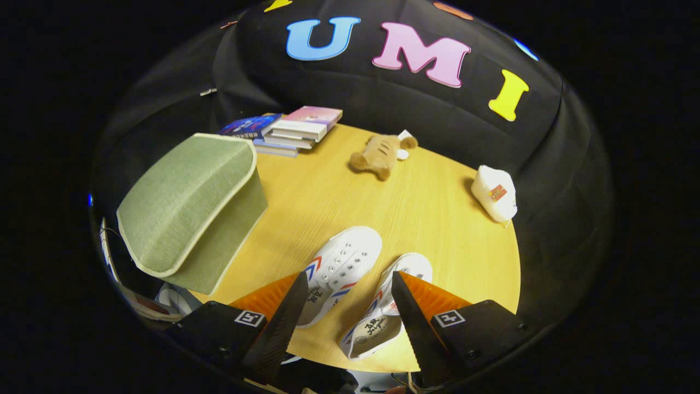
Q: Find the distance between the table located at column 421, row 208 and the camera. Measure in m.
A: Approx. 0.408 m
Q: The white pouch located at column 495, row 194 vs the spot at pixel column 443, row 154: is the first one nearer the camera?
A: Yes
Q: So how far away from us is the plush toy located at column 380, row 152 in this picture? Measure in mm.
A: Approx. 463 mm
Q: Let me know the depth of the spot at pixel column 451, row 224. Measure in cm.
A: Approx. 38.3 cm
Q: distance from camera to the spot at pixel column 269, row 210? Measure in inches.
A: Approx. 14.2 in
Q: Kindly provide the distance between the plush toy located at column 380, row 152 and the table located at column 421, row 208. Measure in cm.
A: Approx. 20.1 cm
